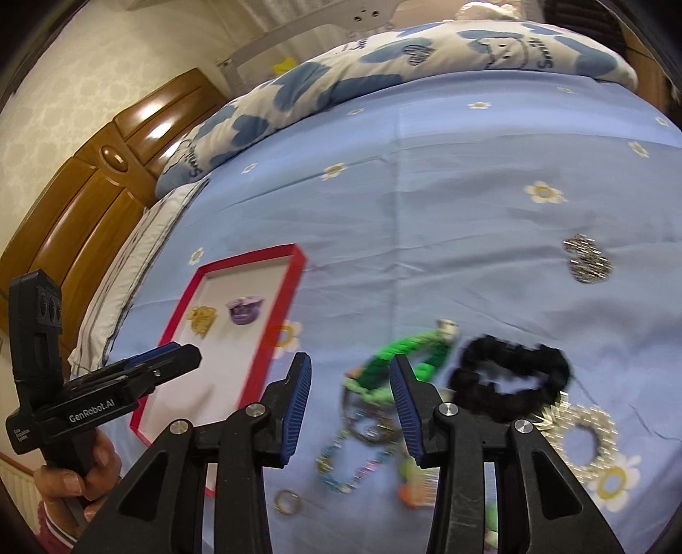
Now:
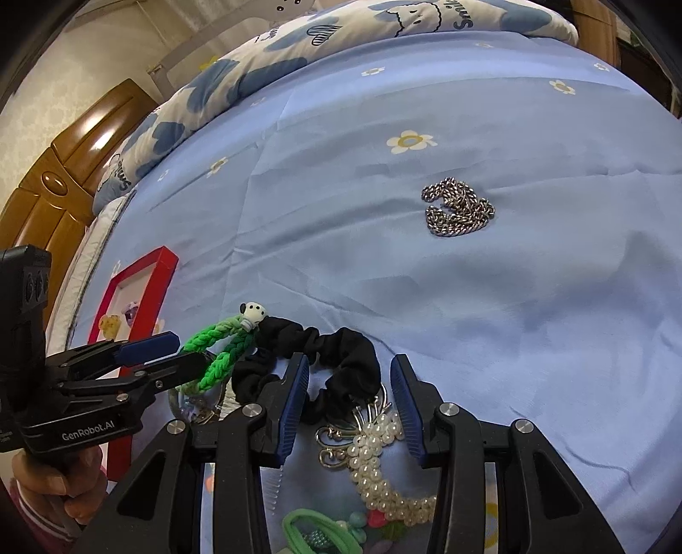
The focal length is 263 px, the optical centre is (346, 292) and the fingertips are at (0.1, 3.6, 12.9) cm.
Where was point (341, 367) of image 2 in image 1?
[545, 375]
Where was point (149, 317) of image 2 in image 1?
[280, 317]
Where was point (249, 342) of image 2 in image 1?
[450, 355]
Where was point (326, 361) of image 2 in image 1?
[531, 370]
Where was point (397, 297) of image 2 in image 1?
[564, 326]
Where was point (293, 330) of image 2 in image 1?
[505, 346]
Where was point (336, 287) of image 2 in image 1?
[521, 314]
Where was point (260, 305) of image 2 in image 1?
[456, 323]
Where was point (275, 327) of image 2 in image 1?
[494, 343]
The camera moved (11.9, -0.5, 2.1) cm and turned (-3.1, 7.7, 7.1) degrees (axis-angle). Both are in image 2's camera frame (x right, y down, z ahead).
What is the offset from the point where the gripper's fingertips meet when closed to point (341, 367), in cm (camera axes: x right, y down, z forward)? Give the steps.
In image 1: (545, 375)
Lens distortion: too large to triangulate
Estimated depth ≈ 12.2 cm
Right of the camera = (x - centre x) × depth / focal length = (341 - 346) × 12.2 / 263 = -0.2 cm
Down from the camera = (y - centre y) × depth / focal length = (367 - 292) × 12.2 / 263 = 3.5 cm
Offset = (right, down, depth) - fingertips = (-0.2, 3.5, 12.2) - (0.1, 3.6, 12.9) = (-0.3, -0.1, -0.7) cm
Between the fingers? yes
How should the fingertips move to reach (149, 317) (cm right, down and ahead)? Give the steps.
In image 1: (280, 317)
Lens distortion: too large to triangulate
Estimated depth ≈ 23.4 cm
Right of the camera ≈ -22.1 cm
Down from the camera ≈ 2.7 cm
Offset = (right, down, depth) - fingertips = (-22.1, 2.7, 23.4) - (0.1, 3.6, 12.9) = (-22.2, -0.9, 10.5) cm
Between the fingers? no
